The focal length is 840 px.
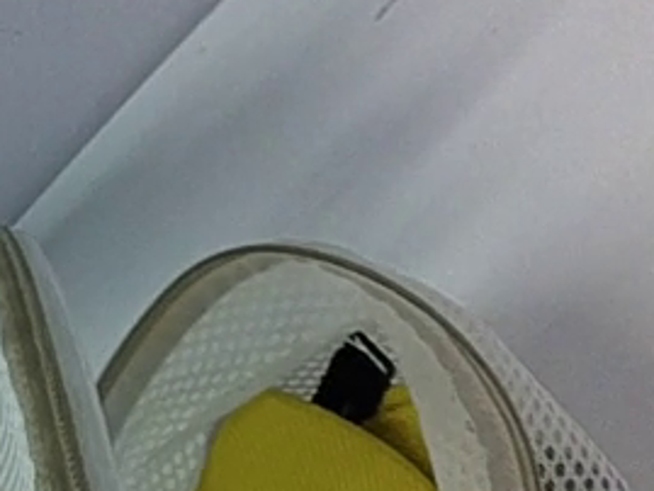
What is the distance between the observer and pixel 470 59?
42.2cm

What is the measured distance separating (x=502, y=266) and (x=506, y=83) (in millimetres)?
103

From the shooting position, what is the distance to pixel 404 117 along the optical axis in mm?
426

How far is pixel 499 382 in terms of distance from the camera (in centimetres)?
18.5

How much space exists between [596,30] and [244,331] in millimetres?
259

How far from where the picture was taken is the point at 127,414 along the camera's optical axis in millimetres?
222

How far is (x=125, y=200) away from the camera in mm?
525

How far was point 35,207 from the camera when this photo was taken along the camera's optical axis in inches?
23.07

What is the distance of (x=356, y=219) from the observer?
0.405m

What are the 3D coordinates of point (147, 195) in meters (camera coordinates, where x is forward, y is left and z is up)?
(0.513, 0.111, 0.032)

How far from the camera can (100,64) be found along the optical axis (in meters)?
0.585

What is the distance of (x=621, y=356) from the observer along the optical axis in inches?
11.68

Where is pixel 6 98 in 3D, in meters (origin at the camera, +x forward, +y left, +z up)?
(0.558, 0.223, 0.109)

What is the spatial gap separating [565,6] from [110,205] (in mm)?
306

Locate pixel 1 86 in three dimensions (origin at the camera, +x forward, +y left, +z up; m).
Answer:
(0.554, 0.225, 0.117)
